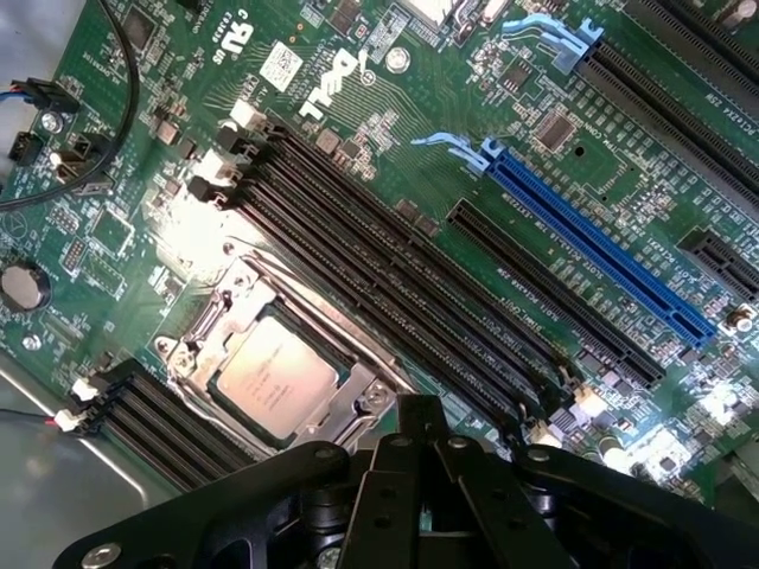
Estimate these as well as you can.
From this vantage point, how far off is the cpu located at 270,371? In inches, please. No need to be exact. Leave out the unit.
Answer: 7
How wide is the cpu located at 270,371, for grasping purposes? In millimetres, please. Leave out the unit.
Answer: 38
